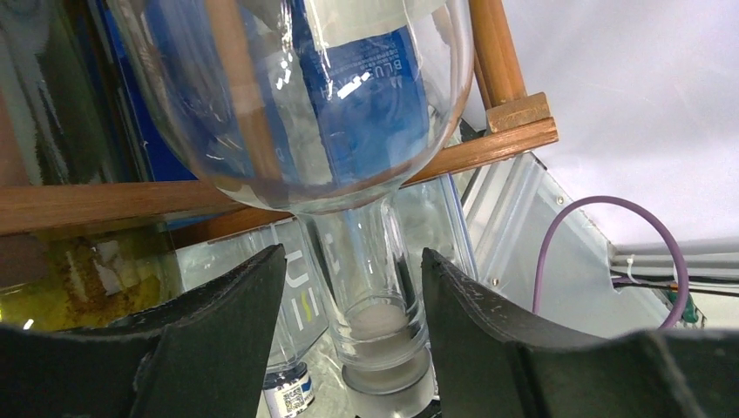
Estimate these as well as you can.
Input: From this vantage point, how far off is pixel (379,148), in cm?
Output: 9.9
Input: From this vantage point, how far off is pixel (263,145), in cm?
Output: 9.2
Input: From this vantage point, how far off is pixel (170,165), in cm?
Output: 14.8
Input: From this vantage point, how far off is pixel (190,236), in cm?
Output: 15.6
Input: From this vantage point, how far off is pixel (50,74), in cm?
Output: 11.8
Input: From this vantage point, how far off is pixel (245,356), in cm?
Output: 10.1
